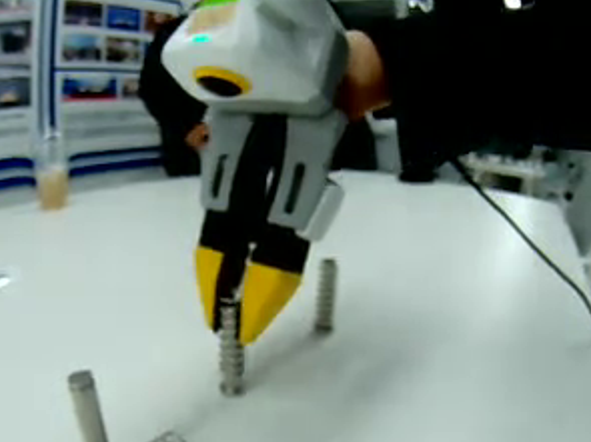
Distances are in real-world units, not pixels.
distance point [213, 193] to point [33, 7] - 90.8 in
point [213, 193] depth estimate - 9.3 in
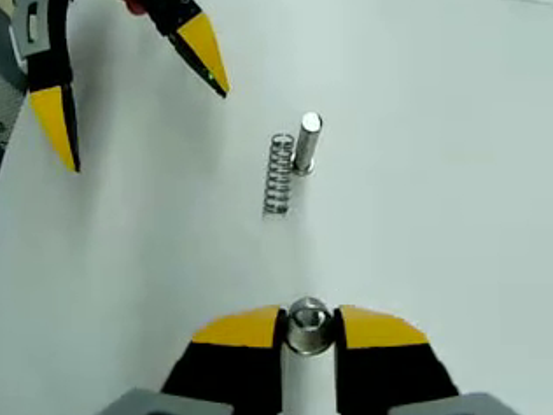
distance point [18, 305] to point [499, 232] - 13.8 in
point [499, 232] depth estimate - 9.4 in
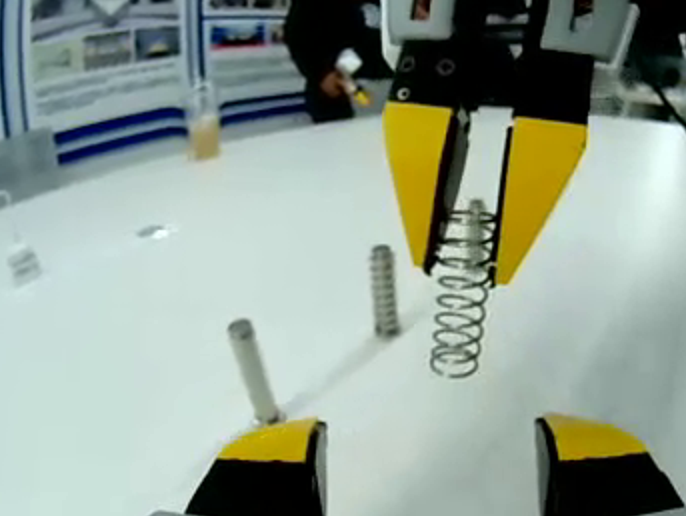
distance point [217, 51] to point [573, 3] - 94.5 in
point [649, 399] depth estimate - 6.7 in
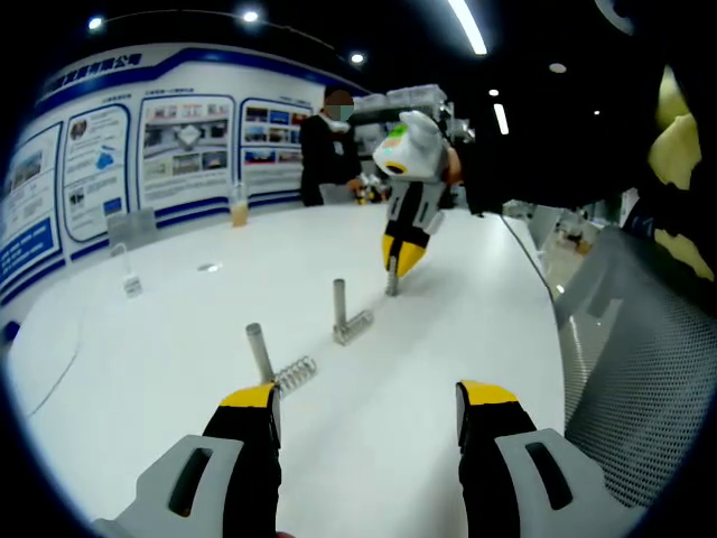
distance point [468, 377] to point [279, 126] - 106.2 in
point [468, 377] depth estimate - 7.2 in
